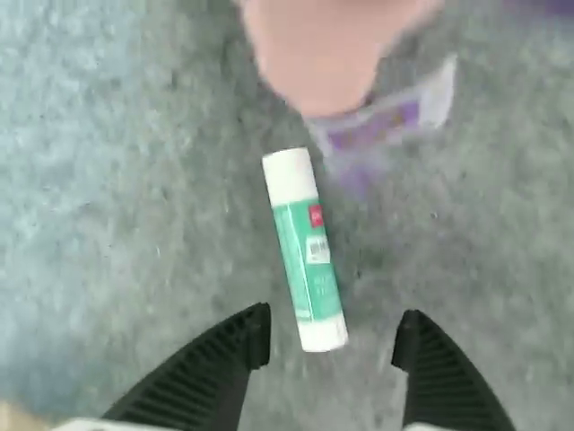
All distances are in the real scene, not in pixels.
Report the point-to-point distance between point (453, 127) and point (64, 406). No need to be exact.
20 centimeters
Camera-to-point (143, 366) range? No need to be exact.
17 centimeters
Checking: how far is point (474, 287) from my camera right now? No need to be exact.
16 centimeters
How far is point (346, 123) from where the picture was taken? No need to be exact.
15 centimeters
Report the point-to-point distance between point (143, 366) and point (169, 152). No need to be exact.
9 centimeters
